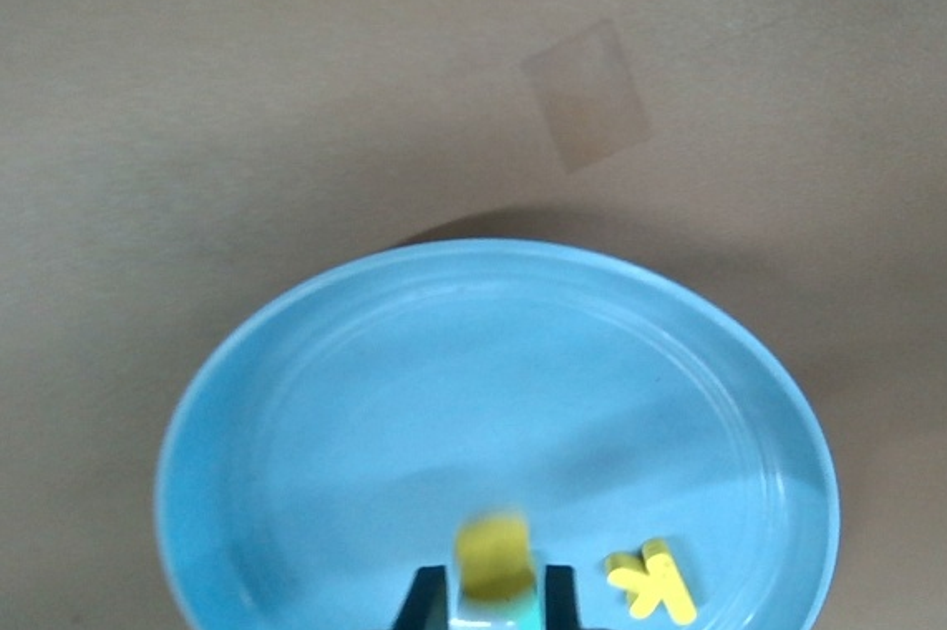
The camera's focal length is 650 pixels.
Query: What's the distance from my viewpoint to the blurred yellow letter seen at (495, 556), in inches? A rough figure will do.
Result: ~6 in.
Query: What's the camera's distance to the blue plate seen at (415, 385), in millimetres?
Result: ~186 mm.
